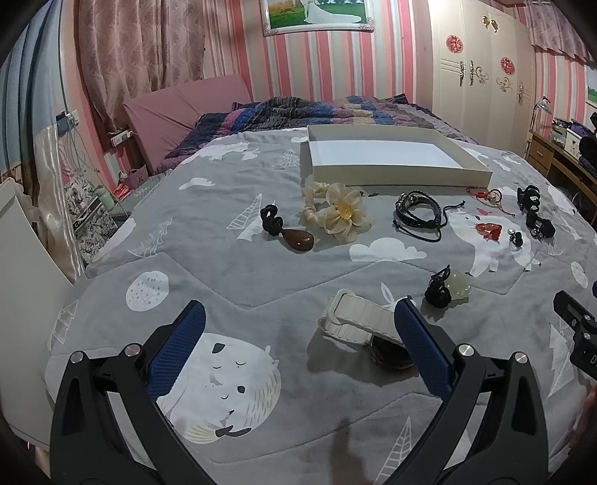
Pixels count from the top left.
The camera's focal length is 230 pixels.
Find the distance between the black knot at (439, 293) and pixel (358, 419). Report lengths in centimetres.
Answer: 11.8 centimeters.
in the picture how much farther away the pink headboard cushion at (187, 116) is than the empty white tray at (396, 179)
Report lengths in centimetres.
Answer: 124.0 centimeters.
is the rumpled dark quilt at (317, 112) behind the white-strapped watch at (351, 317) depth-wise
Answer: Yes.
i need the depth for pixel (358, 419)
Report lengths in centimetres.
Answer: 11.1 centimeters.
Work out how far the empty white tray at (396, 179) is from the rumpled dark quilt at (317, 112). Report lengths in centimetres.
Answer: 156.1 centimeters.
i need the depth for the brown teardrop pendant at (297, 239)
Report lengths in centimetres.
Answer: 23.9 centimeters.
